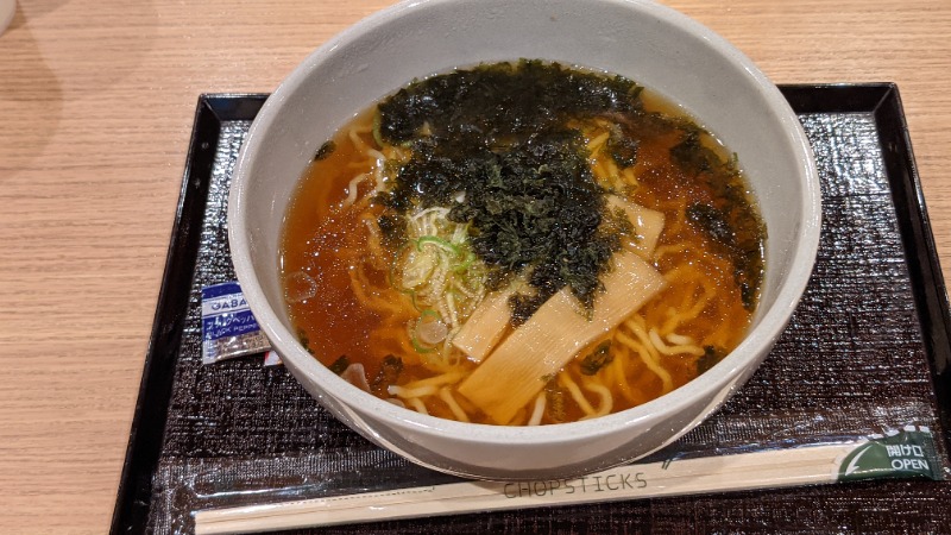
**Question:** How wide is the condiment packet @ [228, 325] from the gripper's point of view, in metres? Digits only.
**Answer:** 0.027

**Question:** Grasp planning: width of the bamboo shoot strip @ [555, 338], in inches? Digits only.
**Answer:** 0.8

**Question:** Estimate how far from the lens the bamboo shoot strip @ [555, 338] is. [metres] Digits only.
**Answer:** 0.292

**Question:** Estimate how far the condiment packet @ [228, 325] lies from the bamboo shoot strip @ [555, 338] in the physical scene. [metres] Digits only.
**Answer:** 0.119

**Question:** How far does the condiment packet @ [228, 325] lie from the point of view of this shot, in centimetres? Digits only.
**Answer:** 31.8

